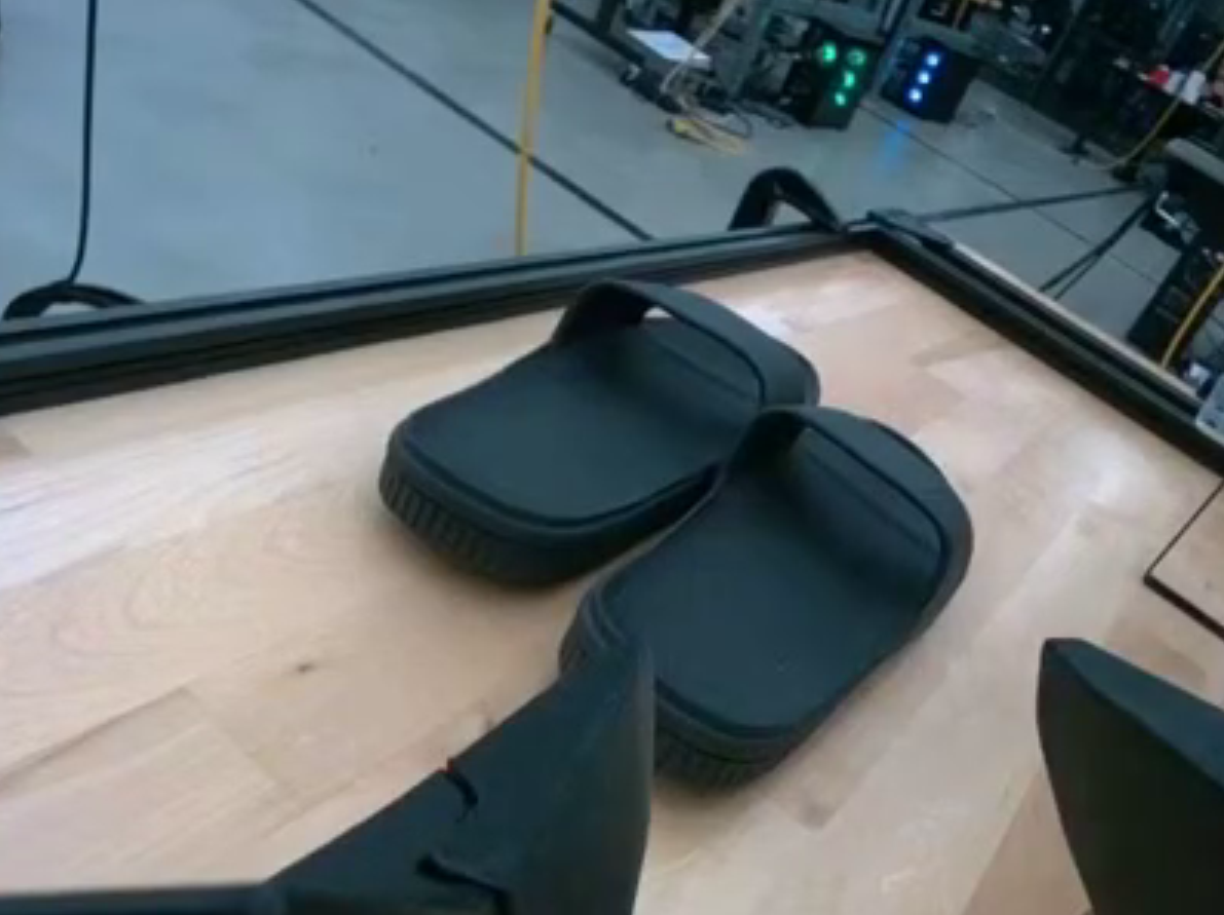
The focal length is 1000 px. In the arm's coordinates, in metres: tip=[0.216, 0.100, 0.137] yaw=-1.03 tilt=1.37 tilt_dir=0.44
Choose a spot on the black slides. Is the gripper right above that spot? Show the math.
Black slides: pixel (695, 528)
Spot straight below the gripper: below the image
Offset right in the image: about 0.022 m
Offset up in the image: about 0.210 m
Image right, in the arm's axes = (cos(yaw), sin(yaw)) = (cos(-1.03), sin(-1.03)) = (0.515, -0.857)
Image up, in the arm's axes = (-sin(yaw), cos(yaw)) = (0.857, 0.515)
Move = offset right * image right + offset up * image up = 0.022 * (0.515, -0.857) + 0.210 * (0.857, 0.515) = (0.191, 0.089) m
Target = tip + move = (0.216, 0.100) + (0.191, 0.089) = (0.407, 0.189) m
Distance to move = sqrt(0.191^2 + 0.089^2) = 0.211 m
Lined up (within 0.02 m)? 0.211 >= 0.02, so no
